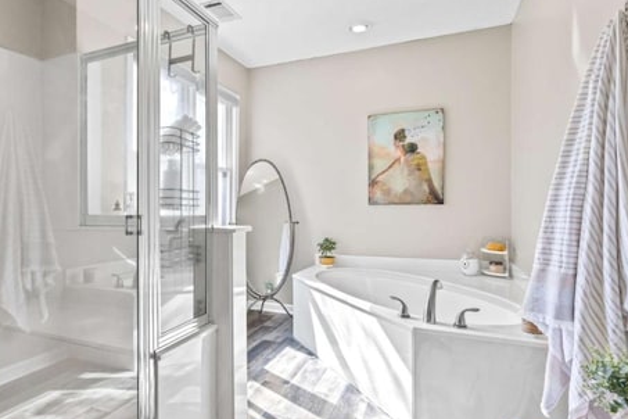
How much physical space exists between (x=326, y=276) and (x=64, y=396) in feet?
8.01

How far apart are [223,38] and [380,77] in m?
1.48

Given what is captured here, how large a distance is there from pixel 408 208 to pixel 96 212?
9.12 feet

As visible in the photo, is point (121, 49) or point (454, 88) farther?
point (454, 88)

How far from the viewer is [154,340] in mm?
1594

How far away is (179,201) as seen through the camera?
180 cm

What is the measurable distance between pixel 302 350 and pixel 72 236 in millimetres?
2188

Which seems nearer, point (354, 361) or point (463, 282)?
point (354, 361)

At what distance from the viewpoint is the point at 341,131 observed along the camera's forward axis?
3.86 m

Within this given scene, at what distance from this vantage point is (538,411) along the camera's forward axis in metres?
1.91

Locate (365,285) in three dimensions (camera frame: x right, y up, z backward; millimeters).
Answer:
(437, -663, -3571)

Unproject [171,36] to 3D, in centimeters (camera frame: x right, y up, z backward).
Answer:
(-66, 79, -173)

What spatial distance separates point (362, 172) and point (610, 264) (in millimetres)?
2639

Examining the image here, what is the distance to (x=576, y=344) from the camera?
1.31 metres

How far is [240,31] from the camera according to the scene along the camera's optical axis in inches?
128

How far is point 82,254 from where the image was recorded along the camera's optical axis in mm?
1425

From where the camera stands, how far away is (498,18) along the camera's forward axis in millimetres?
3213

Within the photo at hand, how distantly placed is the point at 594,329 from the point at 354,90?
9.79 feet

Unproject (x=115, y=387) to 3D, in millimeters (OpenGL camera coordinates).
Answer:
(-783, -699, -1502)

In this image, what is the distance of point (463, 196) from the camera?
353 cm

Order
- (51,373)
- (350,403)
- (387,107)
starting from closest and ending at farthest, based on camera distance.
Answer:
(51,373) → (350,403) → (387,107)

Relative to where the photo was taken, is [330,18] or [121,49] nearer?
[121,49]

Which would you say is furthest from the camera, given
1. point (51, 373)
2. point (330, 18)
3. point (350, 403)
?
point (330, 18)
